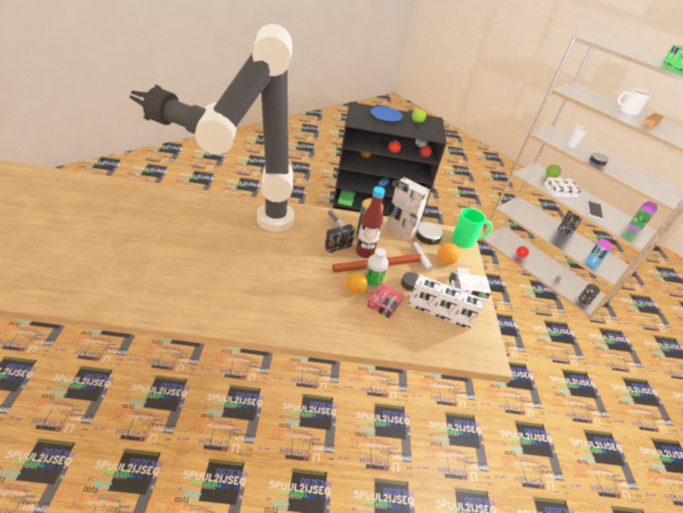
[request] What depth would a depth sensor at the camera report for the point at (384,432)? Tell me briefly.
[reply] The point at (384,432) is at a depth of 1.86 m.
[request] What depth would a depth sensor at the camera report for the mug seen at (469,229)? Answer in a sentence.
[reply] The mug seen at (469,229) is at a depth of 1.40 m.
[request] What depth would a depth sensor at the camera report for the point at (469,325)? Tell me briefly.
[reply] The point at (469,325) is at a depth of 1.19 m.
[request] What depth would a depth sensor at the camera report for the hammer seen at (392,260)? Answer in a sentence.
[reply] The hammer seen at (392,260) is at a depth of 1.33 m.
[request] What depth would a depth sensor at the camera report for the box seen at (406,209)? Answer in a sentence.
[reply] The box seen at (406,209) is at a depth of 1.38 m.
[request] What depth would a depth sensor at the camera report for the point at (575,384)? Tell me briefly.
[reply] The point at (575,384) is at a depth of 2.17 m.
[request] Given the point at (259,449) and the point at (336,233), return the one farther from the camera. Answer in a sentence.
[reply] In terms of distance to the camera, between the point at (259,449) and the point at (336,233) the larger belongs to the point at (259,449).
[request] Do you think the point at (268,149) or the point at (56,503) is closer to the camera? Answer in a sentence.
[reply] Looking at the point at (268,149) and the point at (56,503), what sits nearer the lens is the point at (268,149).
